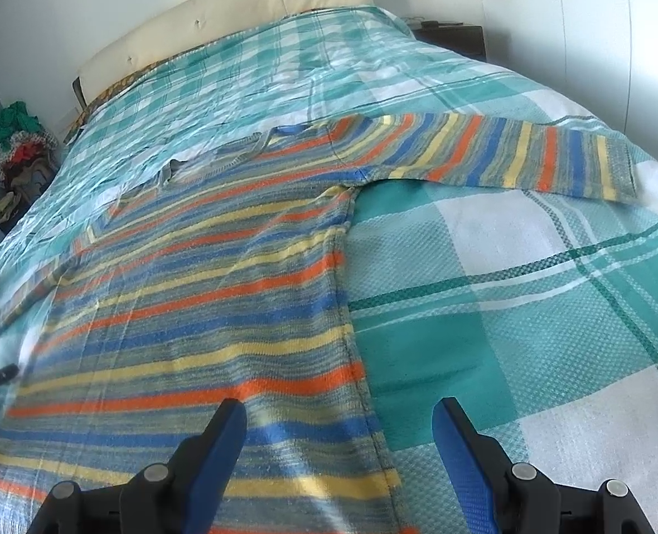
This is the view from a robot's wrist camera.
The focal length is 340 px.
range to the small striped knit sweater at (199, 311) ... 22.7 centimetres
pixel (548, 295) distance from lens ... 16.2 centimetres
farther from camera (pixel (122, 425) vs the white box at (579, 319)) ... White box not found
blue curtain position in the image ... Not in the image
